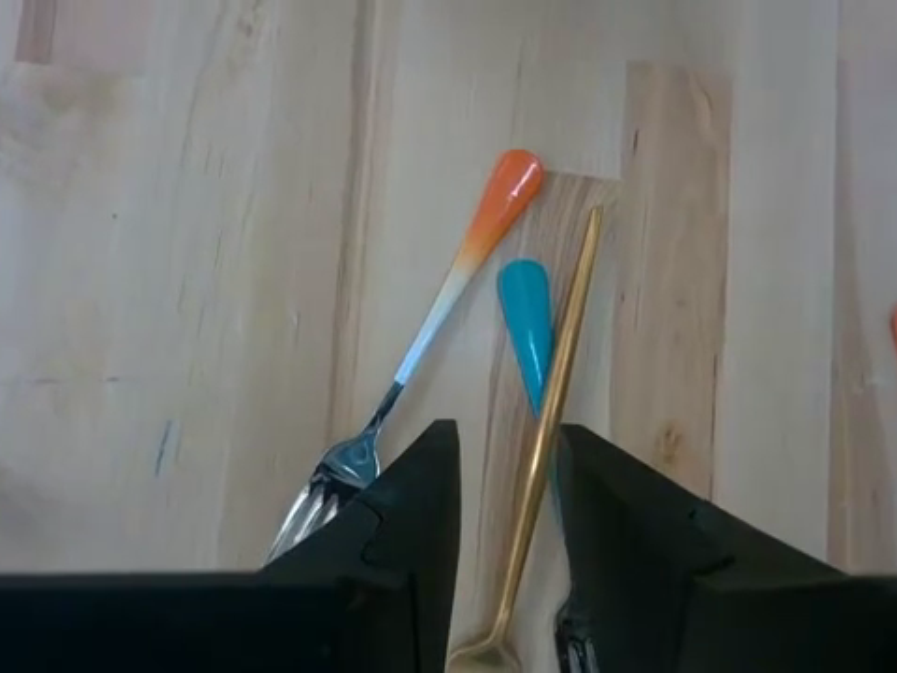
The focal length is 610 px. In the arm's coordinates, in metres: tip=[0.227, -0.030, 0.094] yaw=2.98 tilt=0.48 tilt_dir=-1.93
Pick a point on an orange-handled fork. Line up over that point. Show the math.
Orange-handled fork: pixel (494, 210)
Spot straight below the gripper: (455, 432)
Offset right in the image: about 0.013 m
Offset up in the image: about 0.080 m
Image right, in the arm's axes = (cos(yaw), sin(yaw)) = (cos(2.98), sin(2.98)) = (-0.987, 0.161)
Image up, in the arm's axes = (-sin(yaw), cos(yaw)) = (-0.161, -0.987)
Move = offset right * image right + offset up * image up = 0.013 * (-0.987, 0.161) + 0.080 * (-0.161, -0.987) = (-0.026, -0.077) m
Target = tip + move = (0.227, -0.030) + (-0.026, -0.077) = (0.201, -0.107) m
Distance to move = sqrt((-0.026)^2 + (-0.077)^2) = 0.081 m
Already lined up (within 0.02 m)? 0.081 >= 0.02, so no
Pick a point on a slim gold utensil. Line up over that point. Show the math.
Slim gold utensil: pixel (563, 356)
Spot straight below the gripper: (455, 432)
Offset right in the image: about 0.038 m
Offset up in the image: about 0.027 m
Image right, in the arm's axes = (cos(yaw), sin(yaw)) = (cos(2.98), sin(2.98)) = (-0.987, 0.161)
Image up, in the arm's axes = (-sin(yaw), cos(yaw)) = (-0.161, -0.987)
Move = offset right * image right + offset up * image up = 0.038 * (-0.987, 0.161) + 0.027 * (-0.161, -0.987) = (-0.042, -0.021) m
Target = tip + move = (0.227, -0.030) + (-0.042, -0.021) = (0.185, -0.051) m
Distance to move = sqrt((-0.042)^2 + (-0.021)^2) = 0.047 m
Already lined up (within 0.02 m)? 0.047 >= 0.02, so no
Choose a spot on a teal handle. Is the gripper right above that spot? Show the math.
Teal handle: pixel (526, 326)
Spot straight below the gripper: (455, 432)
Offset right in the image: about 0.024 m
Offset up in the image: about 0.037 m
Image right, in the arm's axes = (cos(yaw), sin(yaw)) = (cos(2.98), sin(2.98)) = (-0.987, 0.161)
Image up, in the arm's axes = (-sin(yaw), cos(yaw)) = (-0.161, -0.987)
Move = offset right * image right + offset up * image up = 0.024 * (-0.987, 0.161) + 0.037 * (-0.161, -0.987) = (-0.030, -0.033) m
Target = tip + move = (0.227, -0.030) + (-0.030, -0.033) = (0.197, -0.063) m
Distance to move = sqrt((-0.030)^2 + (-0.033)^2) = 0.045 m
Lined up (within 0.02 m)? 0.045 >= 0.02, so no
